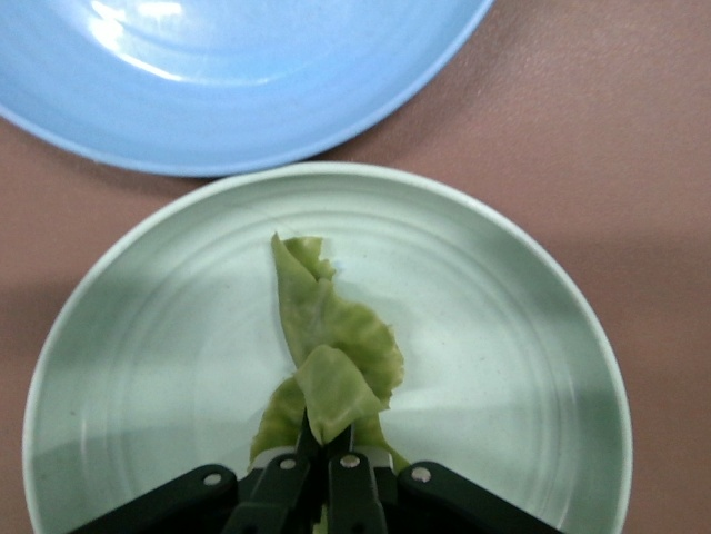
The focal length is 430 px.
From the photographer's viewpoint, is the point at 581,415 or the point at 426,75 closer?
the point at 426,75

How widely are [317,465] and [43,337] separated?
0.362ft

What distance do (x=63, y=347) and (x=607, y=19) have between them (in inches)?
7.81

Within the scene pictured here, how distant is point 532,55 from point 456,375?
0.362 ft

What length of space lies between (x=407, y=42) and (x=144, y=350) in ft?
0.430

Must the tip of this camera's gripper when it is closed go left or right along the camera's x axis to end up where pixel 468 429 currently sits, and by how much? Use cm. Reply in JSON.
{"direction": "right", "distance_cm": 5.1}

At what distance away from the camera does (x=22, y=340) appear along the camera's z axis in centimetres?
15.3

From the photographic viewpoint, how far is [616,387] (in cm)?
13.3

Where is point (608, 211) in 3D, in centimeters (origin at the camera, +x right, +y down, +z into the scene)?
(8.5, -1.9, 14.6)

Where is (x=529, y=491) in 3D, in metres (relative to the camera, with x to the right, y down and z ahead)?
(0.062, 0.081, 0.155)

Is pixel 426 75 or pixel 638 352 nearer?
pixel 426 75

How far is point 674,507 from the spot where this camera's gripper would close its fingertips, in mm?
137

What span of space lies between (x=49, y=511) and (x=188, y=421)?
0.157ft

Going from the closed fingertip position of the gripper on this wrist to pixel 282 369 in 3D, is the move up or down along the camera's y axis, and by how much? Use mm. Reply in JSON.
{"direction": "up", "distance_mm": 23}

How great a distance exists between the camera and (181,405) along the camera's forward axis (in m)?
0.156

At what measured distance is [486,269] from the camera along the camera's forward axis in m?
0.139

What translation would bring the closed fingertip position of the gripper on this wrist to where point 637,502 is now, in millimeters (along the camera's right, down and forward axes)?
(119, 30, 1)

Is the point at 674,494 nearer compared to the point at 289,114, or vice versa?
the point at 289,114

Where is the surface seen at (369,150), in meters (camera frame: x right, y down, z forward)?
(0.004, -0.039, 0.143)

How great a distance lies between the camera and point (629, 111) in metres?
0.140

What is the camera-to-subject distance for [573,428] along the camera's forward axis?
0.479ft

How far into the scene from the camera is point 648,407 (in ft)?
0.519

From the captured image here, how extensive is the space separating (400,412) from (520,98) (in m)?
0.116

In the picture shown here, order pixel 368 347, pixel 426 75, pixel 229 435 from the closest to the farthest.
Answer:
1. pixel 426 75
2. pixel 368 347
3. pixel 229 435

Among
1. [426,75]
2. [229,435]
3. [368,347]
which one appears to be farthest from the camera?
[229,435]

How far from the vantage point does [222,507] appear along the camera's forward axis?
0.349 feet

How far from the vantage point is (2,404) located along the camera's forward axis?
0.517 feet
